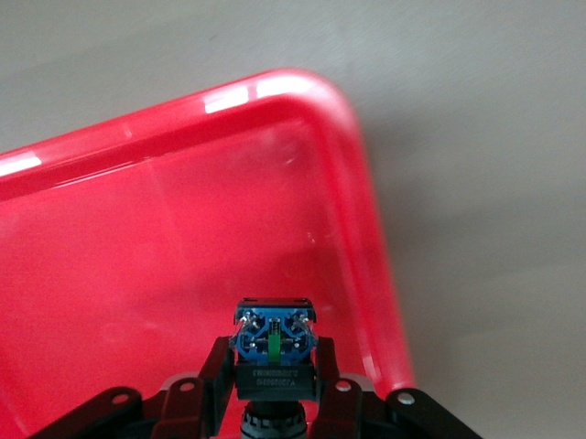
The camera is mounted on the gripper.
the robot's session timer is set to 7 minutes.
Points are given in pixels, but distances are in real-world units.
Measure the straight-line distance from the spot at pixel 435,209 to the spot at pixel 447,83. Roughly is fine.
71 mm
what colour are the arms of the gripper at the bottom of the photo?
the gripper's arms are black.
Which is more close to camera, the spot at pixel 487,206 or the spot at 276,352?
The spot at 276,352
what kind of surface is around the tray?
it's a plain, smooth grey surface.
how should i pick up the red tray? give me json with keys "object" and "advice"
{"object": "red tray", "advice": "hold it by the raised rim and keep it level"}
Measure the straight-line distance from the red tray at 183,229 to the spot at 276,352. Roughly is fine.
118 mm
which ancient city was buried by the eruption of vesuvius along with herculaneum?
pompeii
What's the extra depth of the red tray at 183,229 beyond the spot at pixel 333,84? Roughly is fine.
31 mm
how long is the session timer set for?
7 minutes
